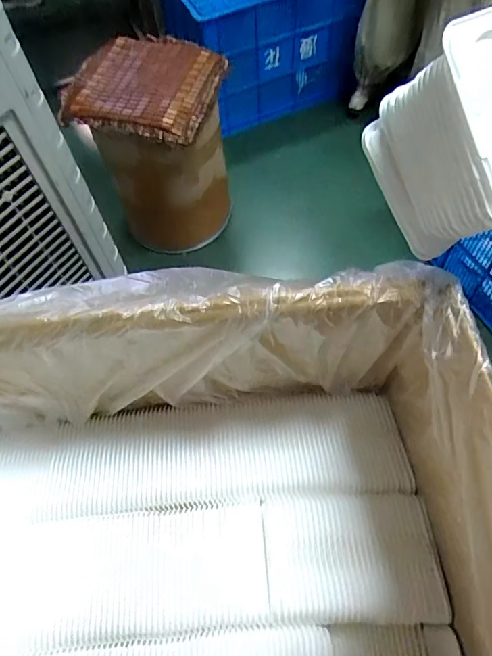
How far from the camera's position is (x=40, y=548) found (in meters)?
0.465

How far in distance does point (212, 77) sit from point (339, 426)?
120.7 cm

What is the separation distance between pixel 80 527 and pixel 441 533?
1.176 ft

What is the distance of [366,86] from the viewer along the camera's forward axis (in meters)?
1.878

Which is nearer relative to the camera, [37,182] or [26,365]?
[26,365]

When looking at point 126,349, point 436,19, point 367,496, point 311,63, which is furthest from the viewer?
point 311,63

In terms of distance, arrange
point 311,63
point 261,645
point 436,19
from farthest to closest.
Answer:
point 311,63 → point 436,19 → point 261,645

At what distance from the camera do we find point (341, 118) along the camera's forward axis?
77.07 inches

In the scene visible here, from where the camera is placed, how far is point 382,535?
0.445 metres

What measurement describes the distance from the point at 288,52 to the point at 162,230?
92.6cm

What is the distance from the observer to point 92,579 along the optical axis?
0.456 m

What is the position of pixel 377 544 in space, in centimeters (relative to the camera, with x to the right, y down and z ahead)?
(12.8, 21.1, 44.2)

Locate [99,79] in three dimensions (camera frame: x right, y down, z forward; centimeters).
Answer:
(-42.1, -71.5, 130.1)

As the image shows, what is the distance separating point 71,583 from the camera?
1.489 feet

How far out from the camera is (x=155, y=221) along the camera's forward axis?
1619 millimetres

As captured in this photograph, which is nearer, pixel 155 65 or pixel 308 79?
pixel 155 65

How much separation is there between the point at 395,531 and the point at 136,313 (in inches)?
13.01

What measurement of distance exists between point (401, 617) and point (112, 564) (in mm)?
283

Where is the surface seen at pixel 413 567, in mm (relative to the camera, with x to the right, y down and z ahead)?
(161, 229, 432)

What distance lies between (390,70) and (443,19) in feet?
1.130

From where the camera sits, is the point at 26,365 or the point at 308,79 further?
the point at 308,79

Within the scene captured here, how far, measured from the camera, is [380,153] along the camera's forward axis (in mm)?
332

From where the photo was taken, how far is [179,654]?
41.7 centimetres
